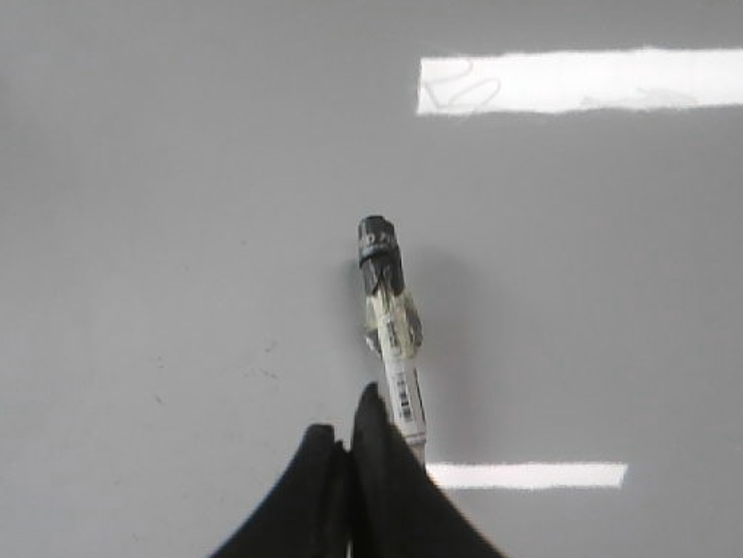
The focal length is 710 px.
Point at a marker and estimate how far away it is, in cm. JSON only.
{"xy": [391, 319], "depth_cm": 34.6}
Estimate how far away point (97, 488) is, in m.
0.35
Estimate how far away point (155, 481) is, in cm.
35.6
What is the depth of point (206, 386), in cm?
36.9
